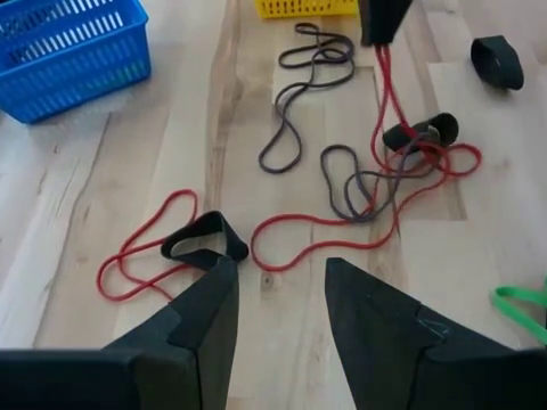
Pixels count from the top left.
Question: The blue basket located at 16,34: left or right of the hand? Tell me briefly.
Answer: Left!

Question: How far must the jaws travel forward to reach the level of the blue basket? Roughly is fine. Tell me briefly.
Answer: About 12 inches along the axis.

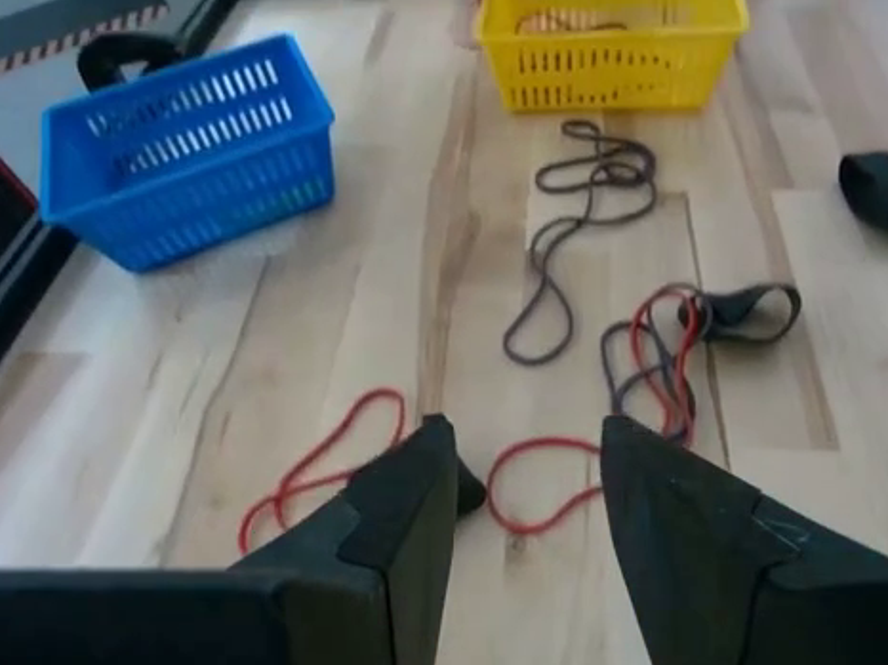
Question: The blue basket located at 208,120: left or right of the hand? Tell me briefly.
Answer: Left!

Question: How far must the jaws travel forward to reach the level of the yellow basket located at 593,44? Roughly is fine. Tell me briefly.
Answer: About 11 inches along the axis.

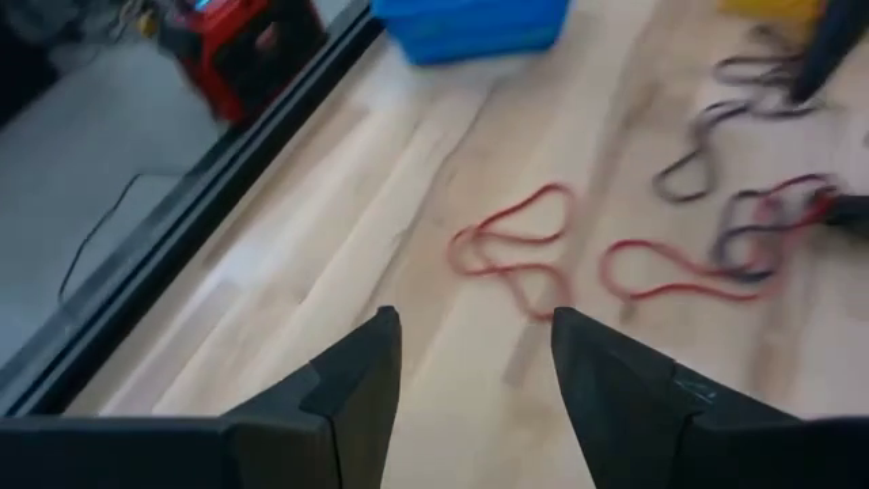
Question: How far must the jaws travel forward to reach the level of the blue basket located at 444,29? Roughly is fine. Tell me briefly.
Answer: About 11 inches along the axis.

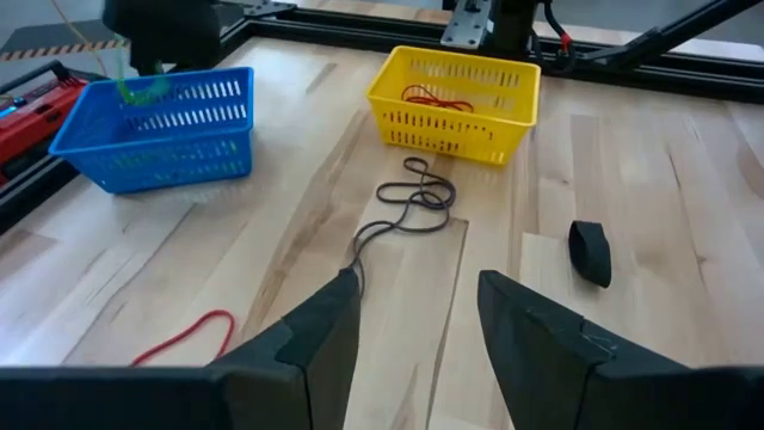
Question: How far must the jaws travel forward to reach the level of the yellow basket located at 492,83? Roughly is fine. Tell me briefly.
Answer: About 13 inches along the axis.

